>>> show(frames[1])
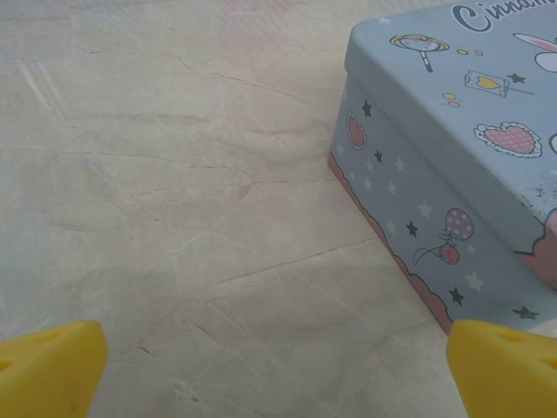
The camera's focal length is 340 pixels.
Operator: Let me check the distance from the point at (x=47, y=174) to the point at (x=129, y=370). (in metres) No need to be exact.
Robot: It comes to 0.12 metres.
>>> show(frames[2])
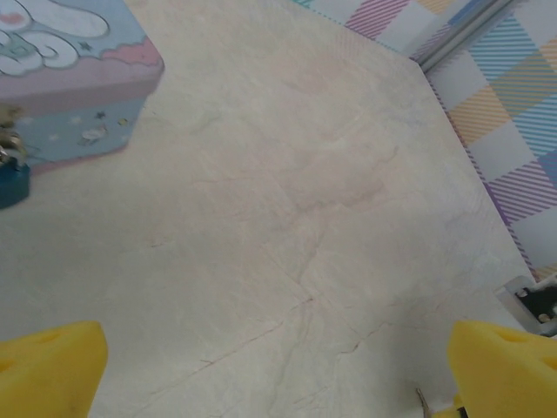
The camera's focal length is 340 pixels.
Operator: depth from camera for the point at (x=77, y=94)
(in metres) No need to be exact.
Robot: Roughly 0.16 metres.
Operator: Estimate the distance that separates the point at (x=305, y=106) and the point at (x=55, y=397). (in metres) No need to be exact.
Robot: About 0.37 metres apart.
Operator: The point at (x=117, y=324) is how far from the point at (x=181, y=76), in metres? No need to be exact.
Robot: The distance is about 0.21 metres.
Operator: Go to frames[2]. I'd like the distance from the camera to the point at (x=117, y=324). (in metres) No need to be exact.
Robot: About 0.19 metres.
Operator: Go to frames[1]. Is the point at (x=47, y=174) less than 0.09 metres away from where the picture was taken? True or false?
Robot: False.
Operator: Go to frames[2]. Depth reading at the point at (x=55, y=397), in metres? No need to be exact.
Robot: Close to 0.07 metres.
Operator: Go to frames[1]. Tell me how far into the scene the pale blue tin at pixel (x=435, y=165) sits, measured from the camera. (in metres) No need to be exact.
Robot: That's 0.12 metres.
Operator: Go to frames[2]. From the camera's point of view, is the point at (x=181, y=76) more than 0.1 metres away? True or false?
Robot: True.
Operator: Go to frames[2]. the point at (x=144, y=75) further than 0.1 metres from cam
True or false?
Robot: True.
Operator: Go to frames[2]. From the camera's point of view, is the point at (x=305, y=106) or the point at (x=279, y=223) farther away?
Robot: The point at (x=305, y=106), I'd say.
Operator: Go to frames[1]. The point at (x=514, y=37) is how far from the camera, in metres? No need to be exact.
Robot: Roughly 0.14 metres from the viewpoint.
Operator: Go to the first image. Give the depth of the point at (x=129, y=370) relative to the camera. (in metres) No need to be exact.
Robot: Looks like 0.13 metres.
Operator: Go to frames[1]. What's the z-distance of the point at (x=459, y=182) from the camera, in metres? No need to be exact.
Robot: 0.11 metres from the camera.
